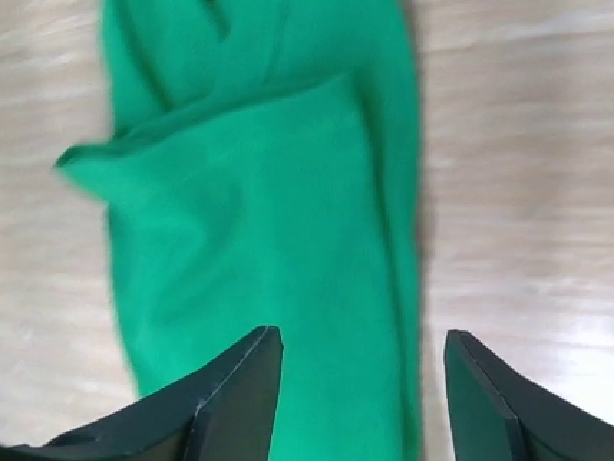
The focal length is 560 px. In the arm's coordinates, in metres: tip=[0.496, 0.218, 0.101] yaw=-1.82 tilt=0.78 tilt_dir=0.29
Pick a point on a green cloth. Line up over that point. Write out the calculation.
Green cloth: pixel (254, 175)
Spot straight below the gripper: (457, 277)
Offset right in the image ≈ -0.081 m
Offset up in the image ≈ 0.038 m
Image right, in the arm's axes = (cos(yaw), sin(yaw)) = (cos(-1.82), sin(-1.82)) = (-0.247, -0.969)
Image up, in the arm's axes = (-sin(yaw), cos(yaw)) = (0.969, -0.247)
Move = offset right × image right + offset up × image up = -0.081 × (-0.247, -0.969) + 0.038 × (0.969, -0.247) = (0.057, 0.069) m
New position = tip + move = (0.496, 0.218) + (0.057, 0.069) = (0.553, 0.287) m
Distance to move = √(0.057² + 0.069²) = 0.089 m
Already lined up (within 0.02 m)? 0.089 ≥ 0.02, so no
